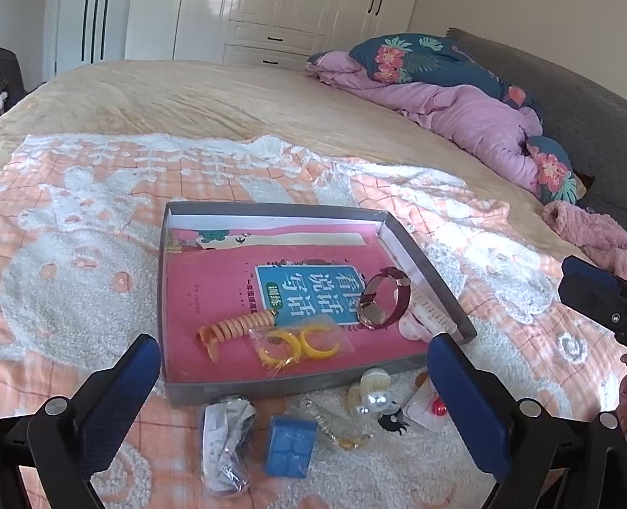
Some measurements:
Comparing point <163, 87> and point <236, 276>, the more distant object is point <163, 87>.
The range from the camera to point <57, 257> is 280 millimeters.
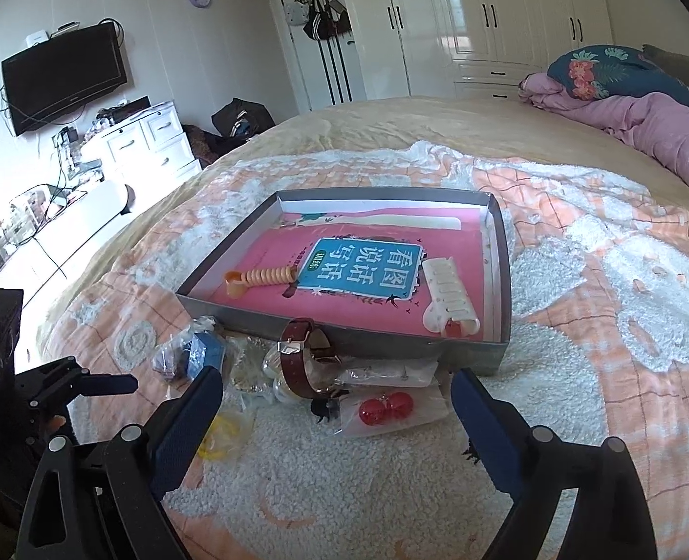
Comparing point <281, 256> and point <119, 456>, the more distant object is point <281, 256>.
The range from the camera to point <174, 90> is 1543 millimeters.
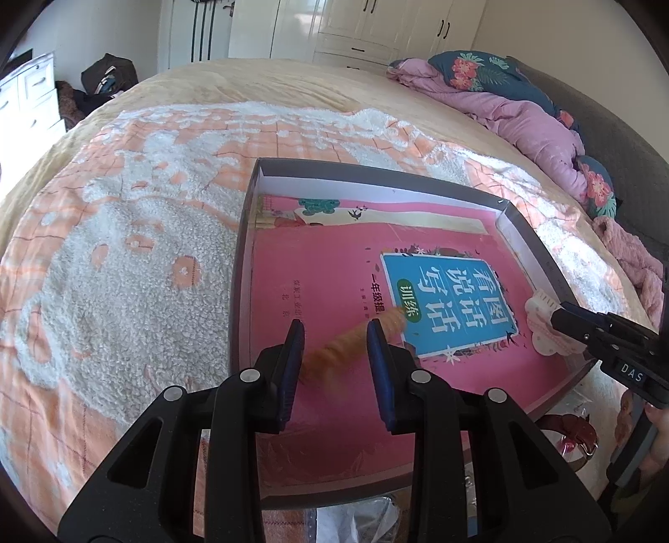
Comparing point <286, 438> and point <368, 163>, the more distant object is point <368, 163>.
The range from the camera to point <364, 312> is 164 millimeters.
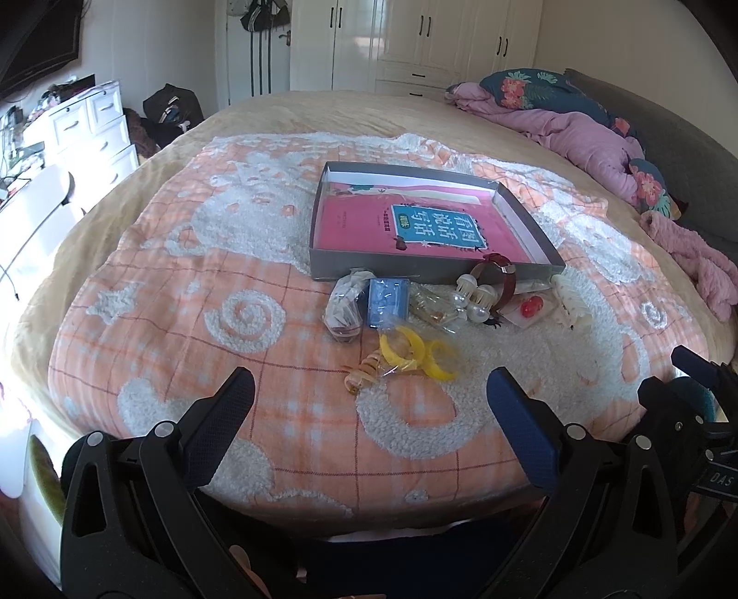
Comparing point <535, 448> and point <479, 67>, the more distant object is point <479, 67>.
The range from the camera to point <319, 142> is 581 millimeters.
